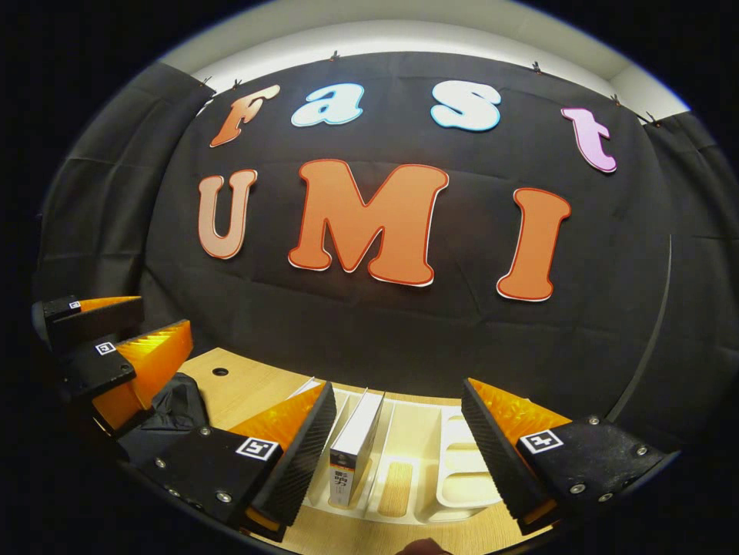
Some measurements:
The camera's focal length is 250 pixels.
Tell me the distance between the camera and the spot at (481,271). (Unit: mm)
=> around 517 millimetres
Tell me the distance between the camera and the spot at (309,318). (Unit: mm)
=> around 655 millimetres
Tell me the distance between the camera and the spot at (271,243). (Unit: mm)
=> around 631 millimetres
